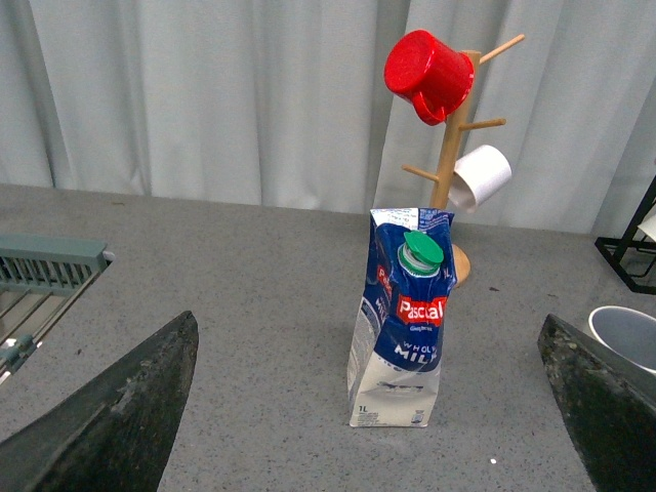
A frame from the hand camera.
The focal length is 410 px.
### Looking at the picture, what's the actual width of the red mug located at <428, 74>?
approximately 91 mm

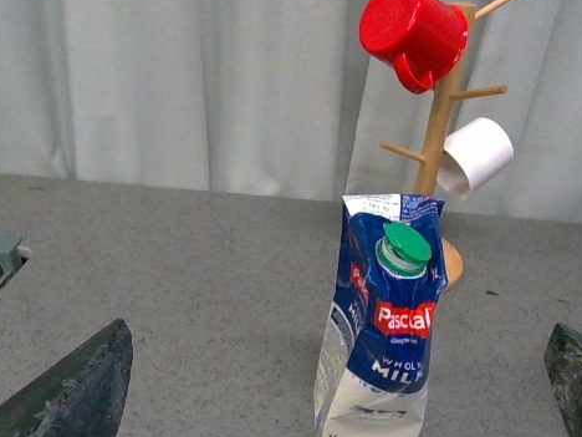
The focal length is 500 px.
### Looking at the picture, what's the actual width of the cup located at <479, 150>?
approximately 61 mm

